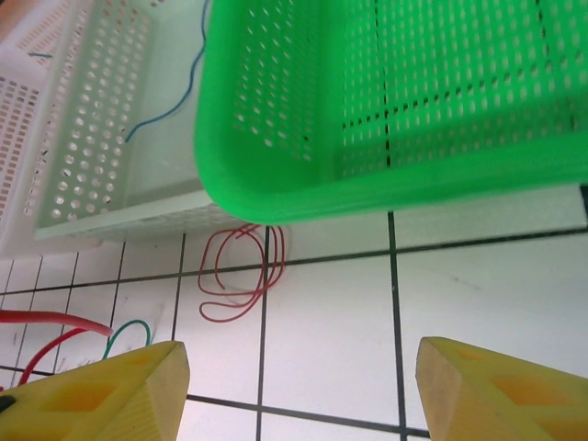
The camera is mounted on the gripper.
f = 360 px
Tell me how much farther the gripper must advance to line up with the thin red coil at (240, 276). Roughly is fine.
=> 17 centimeters.
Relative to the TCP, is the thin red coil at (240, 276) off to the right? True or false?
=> False.
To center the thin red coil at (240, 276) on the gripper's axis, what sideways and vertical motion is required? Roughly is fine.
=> Left: 5 centimeters, down: 9 centimeters.
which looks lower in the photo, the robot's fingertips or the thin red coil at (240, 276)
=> The robot's fingertips.
